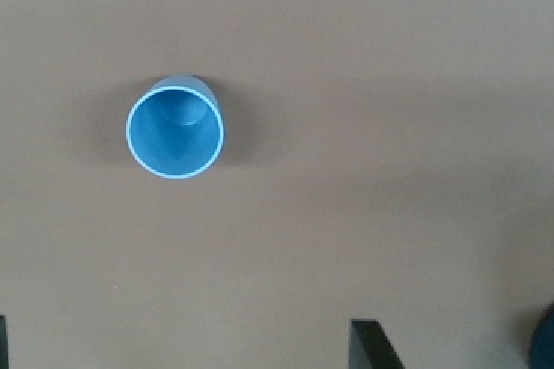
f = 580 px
How far is the sky-blue cup at <176, 127> laterally from where the fingertips are?
1.2 inches to the left
Homework: in the wrist camera image, how far above or below the gripper axis is the sky-blue cup at <176, 127>?
0.2 inches up
How far does the hand need to go straight ahead to be even with the sky-blue cup at <176, 127>?
16.4 inches
